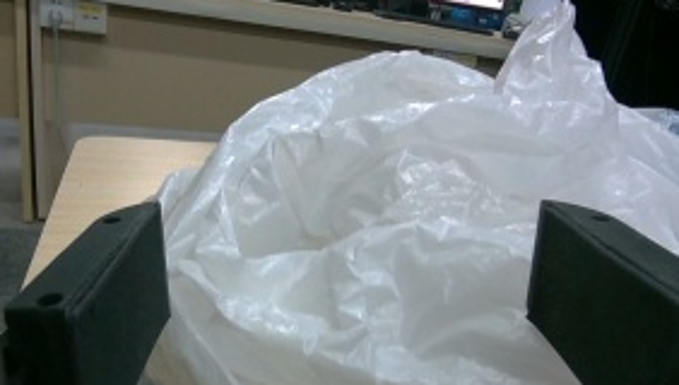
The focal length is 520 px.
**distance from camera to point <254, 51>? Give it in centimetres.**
164 centimeters

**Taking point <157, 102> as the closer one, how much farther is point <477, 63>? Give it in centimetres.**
26 centimeters

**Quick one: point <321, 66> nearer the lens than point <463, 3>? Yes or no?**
Yes

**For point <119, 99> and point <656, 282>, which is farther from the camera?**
Point <119, 99>

